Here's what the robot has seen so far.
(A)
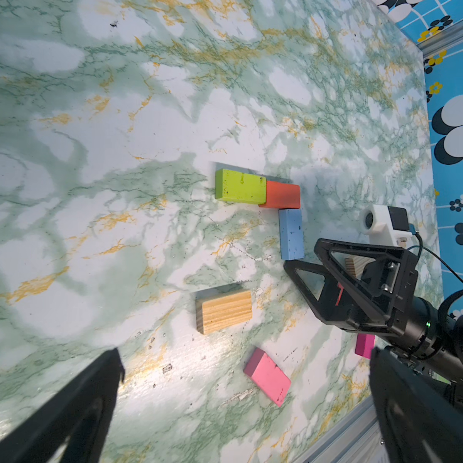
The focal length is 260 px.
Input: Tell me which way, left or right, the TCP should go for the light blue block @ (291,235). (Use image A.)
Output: Right
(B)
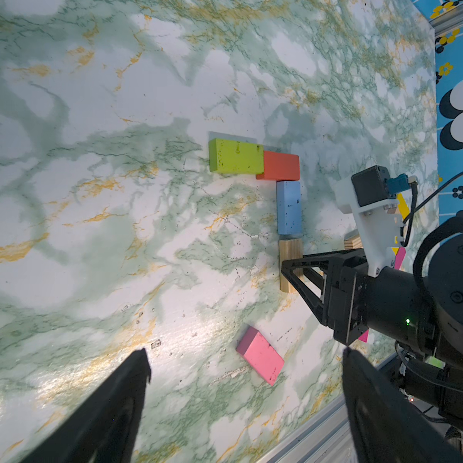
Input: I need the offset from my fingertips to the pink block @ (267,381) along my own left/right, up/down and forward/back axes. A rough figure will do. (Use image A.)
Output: 3cm right / 19cm down / 12cm forward
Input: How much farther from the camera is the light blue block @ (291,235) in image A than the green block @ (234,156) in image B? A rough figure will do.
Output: 6cm
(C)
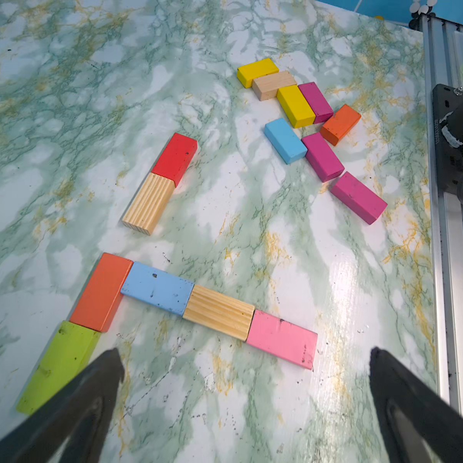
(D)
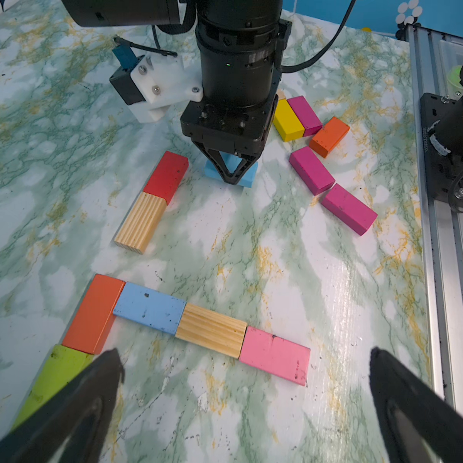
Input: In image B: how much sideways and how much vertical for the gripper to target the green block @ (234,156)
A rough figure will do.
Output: 1cm left / 2cm up
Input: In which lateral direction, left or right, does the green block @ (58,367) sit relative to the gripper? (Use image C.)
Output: Left
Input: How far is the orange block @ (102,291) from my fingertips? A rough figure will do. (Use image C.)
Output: 18cm
